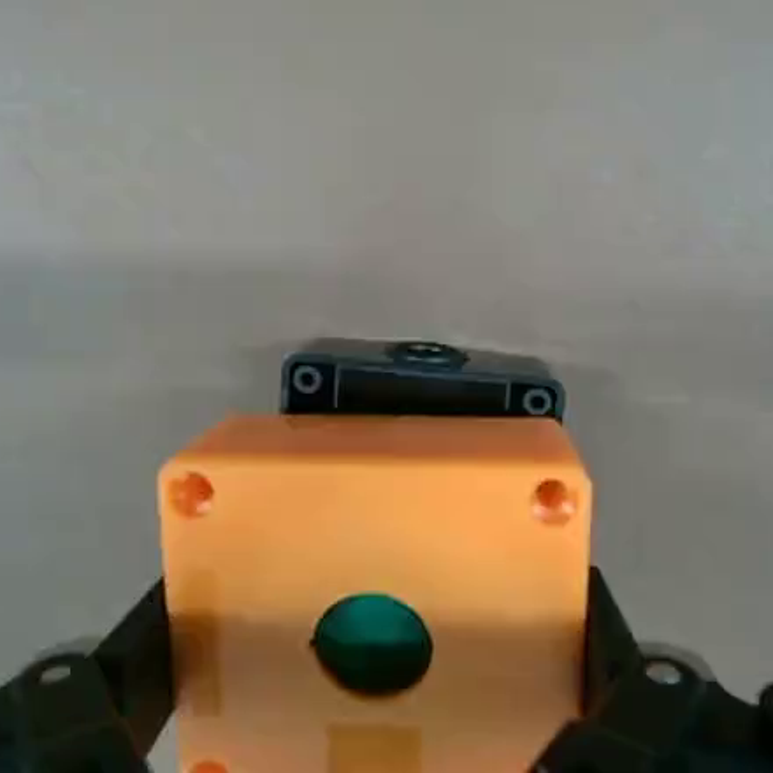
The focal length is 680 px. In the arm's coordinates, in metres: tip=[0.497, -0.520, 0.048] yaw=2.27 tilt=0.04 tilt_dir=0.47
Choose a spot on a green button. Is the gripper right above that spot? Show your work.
Green button: at (369, 643)
Spot straight below the gripper: (388, 582)
Offset right in the image ~ 0.000 m
Offset up in the image ~ 0.006 m (as if seen from straight overhead; perspective puts the point's pixel below the landing spot)
Image right, in the arm's axes = (cos(yaw), sin(yaw)) = (cos(2.27), sin(2.27)) = (-0.644, 0.765)
Image up, in the arm's axes = (-sin(yaw), cos(yaw)) = (-0.765, -0.644)
Move = offset right * image right + offset up * image up = 0.000 * (-0.644, 0.765) + 0.006 * (-0.765, -0.644) = (-0.005, -0.004) m
Target = tip + move = (0.497, -0.520) + (-0.005, -0.004) = (0.492, -0.524) m
Length of the move = sqrt((-0.005)**2 + (-0.004)**2) = 0.006 m
Lined up (within 0.02 m)? 0.006 < 0.02, so yes
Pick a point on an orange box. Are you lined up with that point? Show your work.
Orange box: at (373, 545)
Spot straight below the gripper: (388, 582)
Offset right in the image ~ 0.001 m
Offset up in the image ~ 0.024 m
Image right, in the arm's axes = (cos(yaw), sin(yaw)) = (cos(2.27), sin(2.27)) = (-0.644, 0.765)
Image up, in the arm's axes = (-sin(yaw), cos(yaw)) = (-0.765, -0.644)
Move = offset right * image right + offset up * image up = 0.001 * (-0.644, 0.765) + 0.024 * (-0.765, -0.644) = (-0.019, -0.015) m
Target = tip + move = (0.497, -0.520) + (-0.019, -0.015) = (0.478, -0.535) m
Length of the move = sqrt((-0.019)**2 + (-0.015)**2) = 0.024 m
Lined up (within 0.02 m)? 0.024 >= 0.02, so no
